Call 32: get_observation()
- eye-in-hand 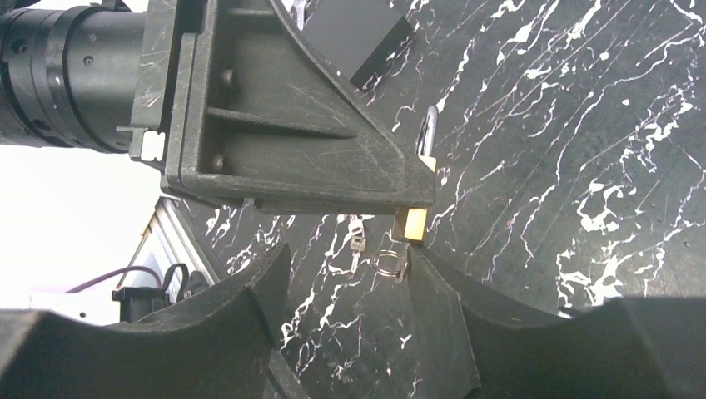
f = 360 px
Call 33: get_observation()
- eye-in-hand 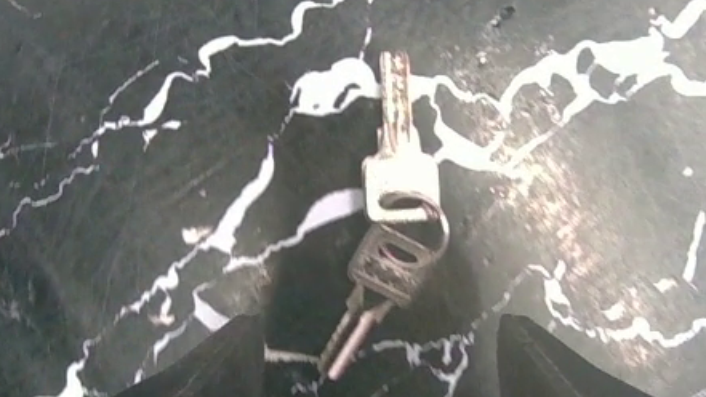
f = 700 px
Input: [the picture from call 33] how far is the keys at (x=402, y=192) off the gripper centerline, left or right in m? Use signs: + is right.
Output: 0.011
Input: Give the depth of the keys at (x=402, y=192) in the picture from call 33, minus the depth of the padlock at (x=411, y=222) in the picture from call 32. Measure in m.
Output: 0.039
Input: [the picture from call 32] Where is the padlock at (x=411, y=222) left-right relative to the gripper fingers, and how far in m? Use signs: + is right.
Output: 0.029
